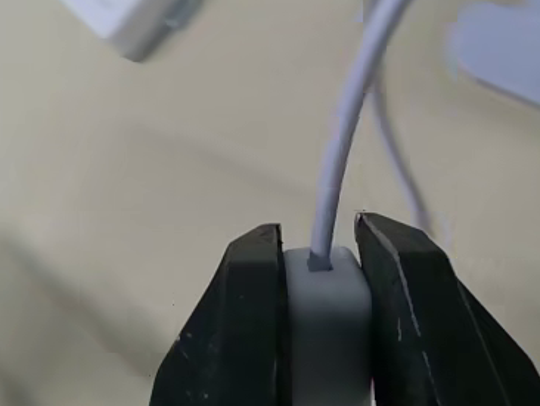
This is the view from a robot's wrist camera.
farther from camera: the spot at pixel (412, 275) than the spot at pixel (351, 89)? no
I want to know how far the spot at pixel (273, 313) is from the camera. By my estimate, the spot at pixel (273, 313) is 0.069m from the camera.
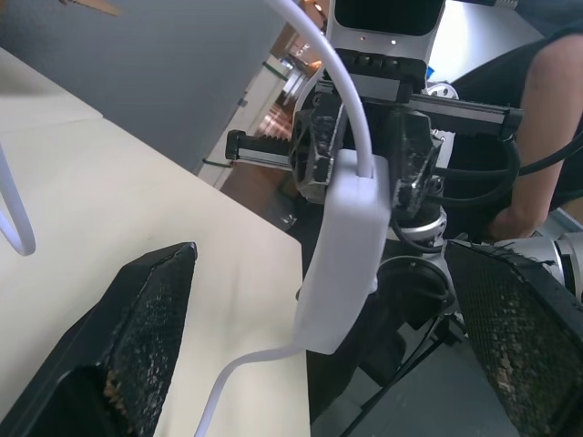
farther from camera: the spot at pixel (483, 338) than the spot at pixel (465, 110)? no
I want to know how far the switch near (345, 249) is from the camera. By my estimate, the switch near (345, 249) is 0.085m from the camera.
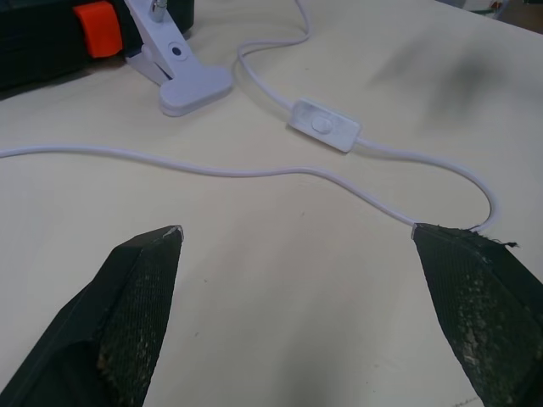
farther from camera: the spot at pixel (346, 259) than the switch near (322, 126)? no
I want to know how far the spot at pixel (190, 71) is from the camera. By my estimate, the spot at pixel (190, 71) is 0.280m from the camera.
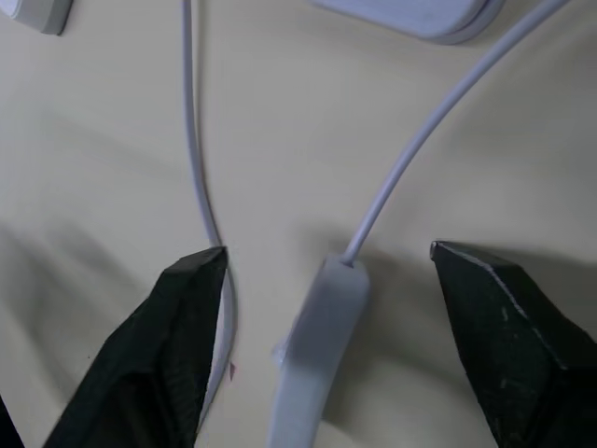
farther from camera: the spot at pixel (221, 87) than the switch near (312, 355)? yes
I want to know how far the spot at pixel (43, 246) is from the camera. By my estimate, the spot at pixel (43, 246) is 0.246m from the camera.
